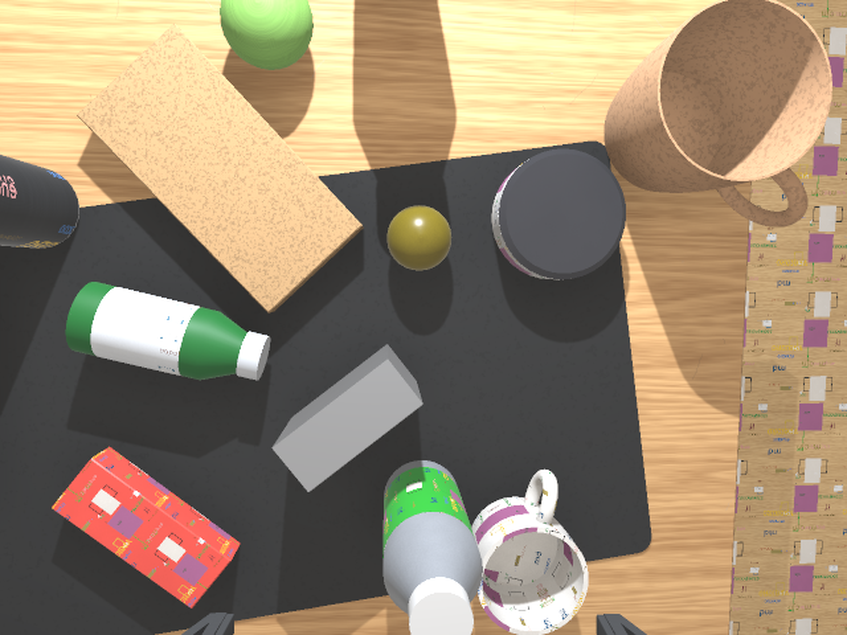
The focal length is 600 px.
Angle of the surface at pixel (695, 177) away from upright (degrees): 1°
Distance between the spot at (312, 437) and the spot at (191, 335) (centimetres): 10.0 cm
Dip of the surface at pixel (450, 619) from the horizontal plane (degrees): 0°
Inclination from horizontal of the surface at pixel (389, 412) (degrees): 0°
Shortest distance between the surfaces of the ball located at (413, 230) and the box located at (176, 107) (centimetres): 1.7 cm
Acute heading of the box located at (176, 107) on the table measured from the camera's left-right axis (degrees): 47°
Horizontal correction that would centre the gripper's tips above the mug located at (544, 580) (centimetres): 14.4 cm
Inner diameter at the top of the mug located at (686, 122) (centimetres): 9.6 cm
